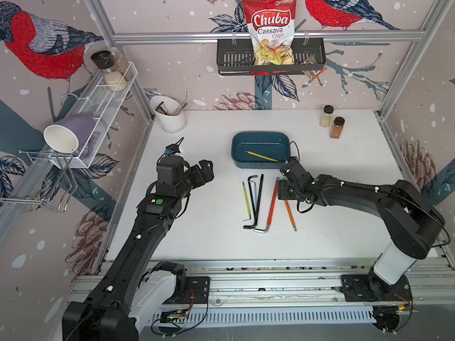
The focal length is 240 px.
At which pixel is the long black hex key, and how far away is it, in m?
(262, 176), 1.003 m
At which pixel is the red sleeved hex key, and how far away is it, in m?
(271, 209), 0.913 m
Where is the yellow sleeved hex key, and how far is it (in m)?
(244, 146), 1.092 m
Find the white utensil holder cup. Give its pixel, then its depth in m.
(172, 119), 1.122 m
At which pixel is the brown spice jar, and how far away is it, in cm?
(336, 133), 110.1 cm
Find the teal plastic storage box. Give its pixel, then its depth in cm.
(248, 149), 109.8 cm
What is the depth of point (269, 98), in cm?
122.8
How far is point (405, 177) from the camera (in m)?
1.025
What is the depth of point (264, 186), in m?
0.981
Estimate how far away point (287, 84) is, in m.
1.182
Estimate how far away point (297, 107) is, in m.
1.260
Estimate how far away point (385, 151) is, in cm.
108.8
